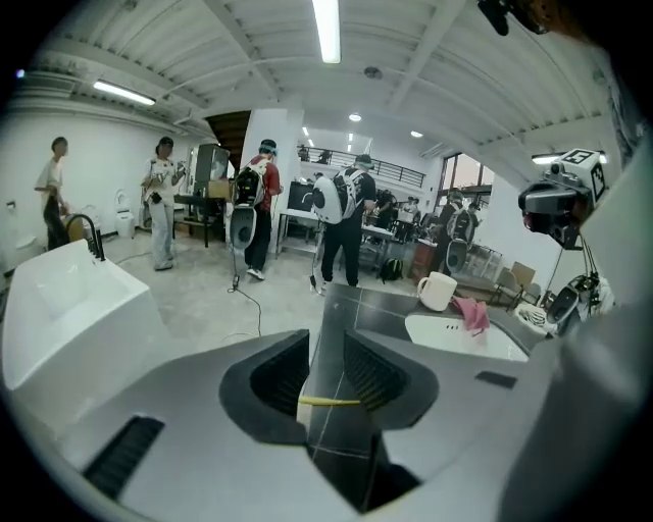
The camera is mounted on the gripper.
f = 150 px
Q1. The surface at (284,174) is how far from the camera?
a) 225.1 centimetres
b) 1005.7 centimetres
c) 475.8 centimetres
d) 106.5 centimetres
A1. a) 225.1 centimetres

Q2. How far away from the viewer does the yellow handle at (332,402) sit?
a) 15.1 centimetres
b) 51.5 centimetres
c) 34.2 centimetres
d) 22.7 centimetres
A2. a) 15.1 centimetres

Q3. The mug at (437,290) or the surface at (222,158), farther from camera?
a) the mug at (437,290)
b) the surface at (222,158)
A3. b) the surface at (222,158)

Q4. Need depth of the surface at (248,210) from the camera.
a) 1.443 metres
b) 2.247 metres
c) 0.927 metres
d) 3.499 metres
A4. a) 1.443 metres

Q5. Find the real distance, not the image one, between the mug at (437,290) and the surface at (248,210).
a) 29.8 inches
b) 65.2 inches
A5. b) 65.2 inches

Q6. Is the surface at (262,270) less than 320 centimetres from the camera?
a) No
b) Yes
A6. b) Yes

